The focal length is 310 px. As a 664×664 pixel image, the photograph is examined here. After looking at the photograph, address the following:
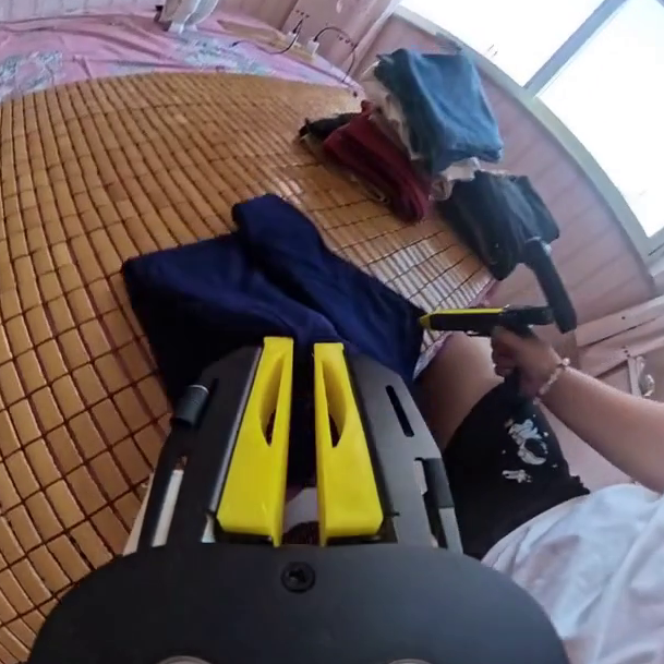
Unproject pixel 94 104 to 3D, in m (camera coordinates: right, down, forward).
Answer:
(-0.524, -0.523, 0.442)

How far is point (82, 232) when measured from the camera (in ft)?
1.089

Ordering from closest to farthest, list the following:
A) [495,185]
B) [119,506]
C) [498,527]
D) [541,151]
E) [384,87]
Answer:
1. [119,506]
2. [498,527]
3. [384,87]
4. [495,185]
5. [541,151]

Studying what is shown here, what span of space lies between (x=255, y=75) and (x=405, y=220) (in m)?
0.757

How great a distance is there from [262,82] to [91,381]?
41.40 inches

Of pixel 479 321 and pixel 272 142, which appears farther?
pixel 272 142

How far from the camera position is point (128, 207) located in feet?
1.269

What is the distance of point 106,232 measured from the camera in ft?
1.158

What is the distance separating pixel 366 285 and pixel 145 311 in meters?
0.342

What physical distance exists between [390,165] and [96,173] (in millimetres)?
614

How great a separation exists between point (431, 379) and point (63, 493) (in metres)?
0.644

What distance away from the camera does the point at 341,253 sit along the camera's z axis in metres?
0.563

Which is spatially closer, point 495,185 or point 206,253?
point 206,253

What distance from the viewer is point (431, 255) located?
732mm

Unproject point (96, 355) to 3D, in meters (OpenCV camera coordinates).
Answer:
(-0.266, 0.027, 0.283)

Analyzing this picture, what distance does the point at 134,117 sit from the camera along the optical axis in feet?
1.574

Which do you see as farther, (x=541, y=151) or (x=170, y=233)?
(x=541, y=151)

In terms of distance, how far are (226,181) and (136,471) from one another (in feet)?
1.631

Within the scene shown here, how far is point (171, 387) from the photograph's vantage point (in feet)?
0.999

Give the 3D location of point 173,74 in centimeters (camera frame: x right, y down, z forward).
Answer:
(-44.4, -75.7, 63.0)

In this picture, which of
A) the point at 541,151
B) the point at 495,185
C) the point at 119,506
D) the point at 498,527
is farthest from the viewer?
the point at 541,151

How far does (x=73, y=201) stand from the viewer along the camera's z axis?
0.342 meters

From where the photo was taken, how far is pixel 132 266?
0.330 m
